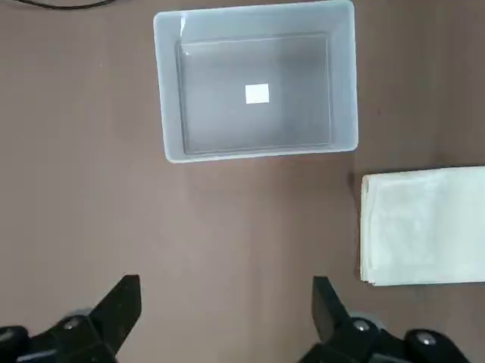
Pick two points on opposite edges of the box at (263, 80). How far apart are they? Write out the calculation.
Real size ≈ 32.6 cm
Endpoints: (159, 88), (356, 74)
Apparent size = sqrt((356 - 159)^2 + (88 - 74)^2) = 197 px
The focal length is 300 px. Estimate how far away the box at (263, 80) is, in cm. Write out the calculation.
Depth = focal length * real size / apparent size = 300 * 32.6 / 197 = 49.6 cm
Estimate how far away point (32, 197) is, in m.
0.595
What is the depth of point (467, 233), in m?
0.581
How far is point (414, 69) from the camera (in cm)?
56.9
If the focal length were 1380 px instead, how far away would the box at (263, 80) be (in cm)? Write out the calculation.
Depth = focal length * real size / apparent size = 1380 * 32.6 / 197 = 228.4 cm
